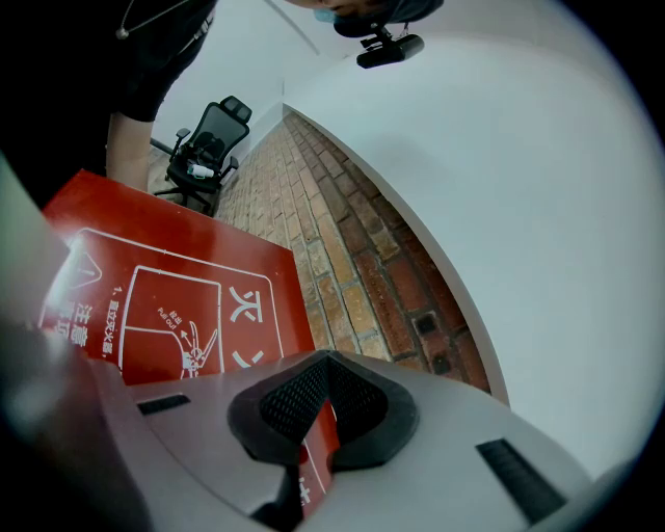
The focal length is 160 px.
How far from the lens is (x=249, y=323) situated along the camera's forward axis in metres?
0.088

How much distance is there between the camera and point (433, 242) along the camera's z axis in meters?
0.170

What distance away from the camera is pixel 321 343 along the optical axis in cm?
36.3

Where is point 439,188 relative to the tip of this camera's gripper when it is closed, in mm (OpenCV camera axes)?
(153, -167, 60)

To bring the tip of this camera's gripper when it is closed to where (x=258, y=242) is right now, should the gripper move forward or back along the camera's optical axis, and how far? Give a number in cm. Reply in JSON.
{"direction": "forward", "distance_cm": 2.1}

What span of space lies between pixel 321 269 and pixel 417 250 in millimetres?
242

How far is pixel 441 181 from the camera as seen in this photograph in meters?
0.167

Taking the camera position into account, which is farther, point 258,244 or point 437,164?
point 437,164

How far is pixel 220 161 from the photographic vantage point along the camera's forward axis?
4.360 ft

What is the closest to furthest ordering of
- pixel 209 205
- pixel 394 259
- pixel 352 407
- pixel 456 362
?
pixel 352 407 → pixel 456 362 → pixel 394 259 → pixel 209 205

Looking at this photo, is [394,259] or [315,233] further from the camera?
[315,233]

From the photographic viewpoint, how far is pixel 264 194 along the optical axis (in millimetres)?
800

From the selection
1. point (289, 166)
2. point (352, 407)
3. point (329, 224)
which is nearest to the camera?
point (352, 407)

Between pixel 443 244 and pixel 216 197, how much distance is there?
251.2 cm

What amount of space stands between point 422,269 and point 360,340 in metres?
0.195

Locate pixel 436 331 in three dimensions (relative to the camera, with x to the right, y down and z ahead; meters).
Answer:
(0.196, 0.104, 0.242)

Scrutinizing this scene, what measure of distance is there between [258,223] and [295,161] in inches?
15.46

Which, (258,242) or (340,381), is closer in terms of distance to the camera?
(340,381)

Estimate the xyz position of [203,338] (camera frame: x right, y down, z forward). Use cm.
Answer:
(-6.3, 3.2, 6.4)

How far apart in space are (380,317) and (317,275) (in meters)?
0.201

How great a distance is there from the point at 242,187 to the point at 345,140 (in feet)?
3.939

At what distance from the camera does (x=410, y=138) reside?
0.207 meters

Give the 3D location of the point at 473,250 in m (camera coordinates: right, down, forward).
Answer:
(0.156, -0.025, 0.133)

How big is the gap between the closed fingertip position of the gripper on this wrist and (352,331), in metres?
0.244

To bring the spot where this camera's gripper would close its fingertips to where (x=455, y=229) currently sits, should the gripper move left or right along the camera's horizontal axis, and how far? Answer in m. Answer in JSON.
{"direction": "right", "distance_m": 0.153}

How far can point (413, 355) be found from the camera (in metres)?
0.253

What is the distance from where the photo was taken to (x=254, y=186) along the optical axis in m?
0.958
